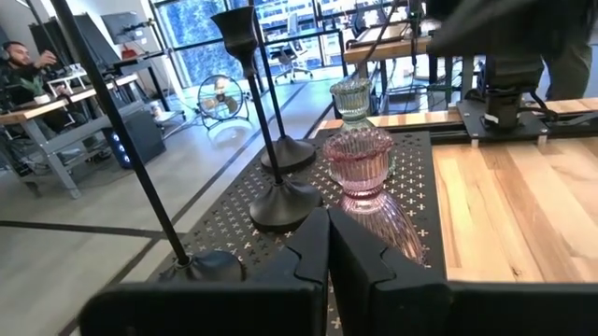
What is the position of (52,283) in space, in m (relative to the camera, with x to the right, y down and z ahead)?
(-1.502, 0.680, 1.812)

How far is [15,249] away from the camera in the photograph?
7.320 ft

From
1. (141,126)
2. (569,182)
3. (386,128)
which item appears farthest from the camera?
(141,126)

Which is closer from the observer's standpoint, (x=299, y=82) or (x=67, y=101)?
(x=67, y=101)

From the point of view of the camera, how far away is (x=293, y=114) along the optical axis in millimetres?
3615

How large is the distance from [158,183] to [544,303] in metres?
3.029

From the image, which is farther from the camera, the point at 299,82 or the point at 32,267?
the point at 299,82

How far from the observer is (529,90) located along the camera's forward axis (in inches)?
20.89

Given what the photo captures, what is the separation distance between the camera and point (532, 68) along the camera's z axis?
499mm

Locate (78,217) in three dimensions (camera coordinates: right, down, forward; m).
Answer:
(-1.843, 0.381, 2.488)

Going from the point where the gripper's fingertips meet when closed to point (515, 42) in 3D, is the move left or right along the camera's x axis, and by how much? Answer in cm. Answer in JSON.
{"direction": "right", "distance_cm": 12.6}

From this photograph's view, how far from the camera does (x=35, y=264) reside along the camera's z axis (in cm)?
201.3

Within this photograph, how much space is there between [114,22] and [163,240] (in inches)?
114.07

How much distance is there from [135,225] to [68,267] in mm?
455

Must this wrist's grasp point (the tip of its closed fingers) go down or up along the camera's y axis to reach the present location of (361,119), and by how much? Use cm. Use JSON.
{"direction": "up", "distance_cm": 7.0}

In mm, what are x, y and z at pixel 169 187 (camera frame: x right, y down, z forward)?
(-1154, 141, 2654)

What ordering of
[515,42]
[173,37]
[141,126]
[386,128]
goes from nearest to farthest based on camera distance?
1. [515,42]
2. [386,128]
3. [141,126]
4. [173,37]

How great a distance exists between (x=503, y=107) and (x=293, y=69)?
454.9cm

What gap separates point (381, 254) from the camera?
0.070 m

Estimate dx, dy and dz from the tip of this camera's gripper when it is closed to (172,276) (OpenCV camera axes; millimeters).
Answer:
(-100, 55, 101)

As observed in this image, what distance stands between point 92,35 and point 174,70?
57.98 inches

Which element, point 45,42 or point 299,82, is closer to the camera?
point 45,42

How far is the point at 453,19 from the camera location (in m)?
0.201

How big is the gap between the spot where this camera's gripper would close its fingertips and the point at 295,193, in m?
0.168

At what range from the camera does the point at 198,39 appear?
186.27 inches

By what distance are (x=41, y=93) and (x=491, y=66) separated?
10.676 ft

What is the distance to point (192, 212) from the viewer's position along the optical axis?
2.204m
